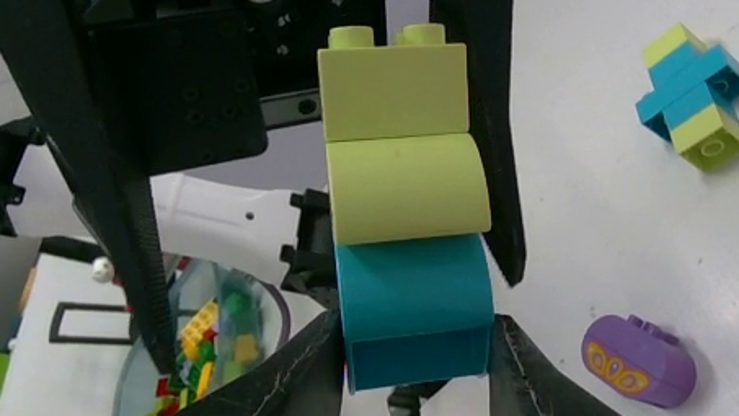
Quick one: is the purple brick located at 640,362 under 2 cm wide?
no
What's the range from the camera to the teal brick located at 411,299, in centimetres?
13.2 cm
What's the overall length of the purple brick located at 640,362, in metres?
0.069 m
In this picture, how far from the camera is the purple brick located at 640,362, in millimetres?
364 mm
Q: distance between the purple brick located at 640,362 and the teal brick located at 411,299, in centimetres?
26.7 cm
